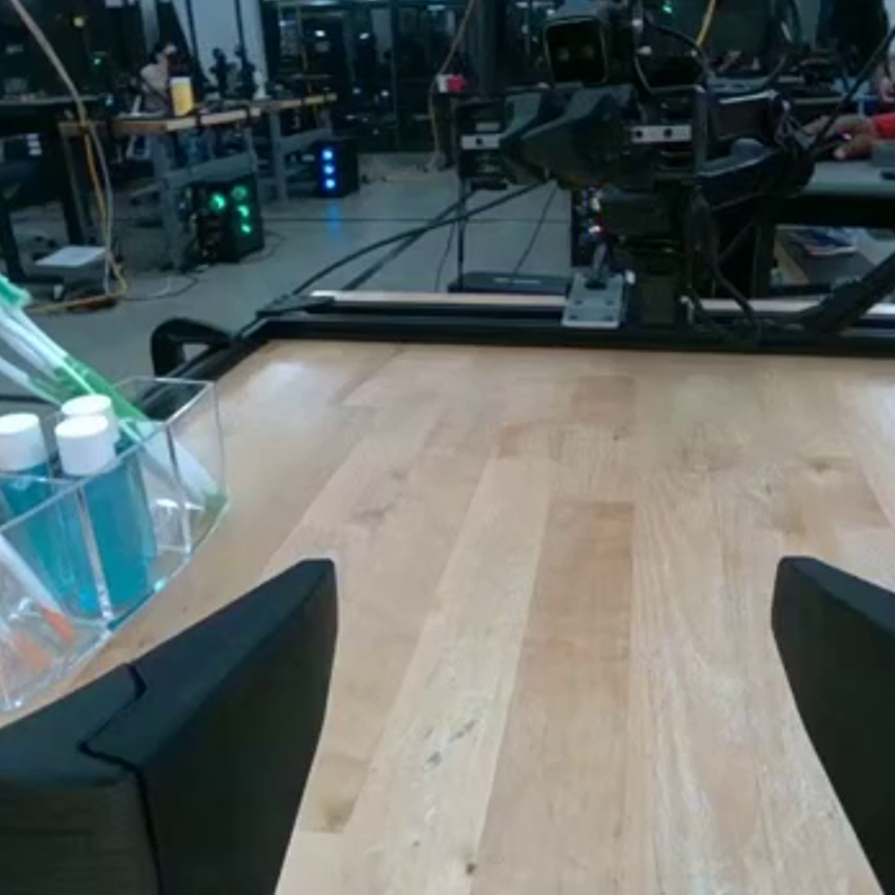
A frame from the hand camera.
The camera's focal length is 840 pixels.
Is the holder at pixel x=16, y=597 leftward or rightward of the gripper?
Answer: Left
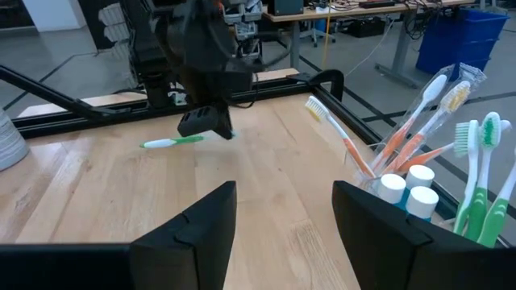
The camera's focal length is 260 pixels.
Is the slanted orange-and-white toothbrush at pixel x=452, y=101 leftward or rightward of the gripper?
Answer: Right
